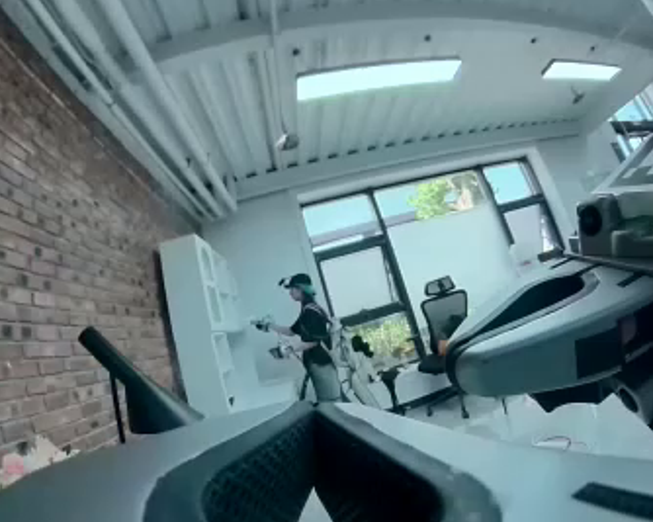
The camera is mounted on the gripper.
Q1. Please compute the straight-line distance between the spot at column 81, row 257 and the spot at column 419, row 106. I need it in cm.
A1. 321.1

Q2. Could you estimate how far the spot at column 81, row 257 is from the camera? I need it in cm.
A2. 106.0

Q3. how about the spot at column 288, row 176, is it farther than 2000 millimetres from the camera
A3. yep

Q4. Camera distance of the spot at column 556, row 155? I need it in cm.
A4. 379.1

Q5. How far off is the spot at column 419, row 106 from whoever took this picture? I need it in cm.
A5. 288.2

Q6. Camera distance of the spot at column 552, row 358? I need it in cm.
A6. 10.2

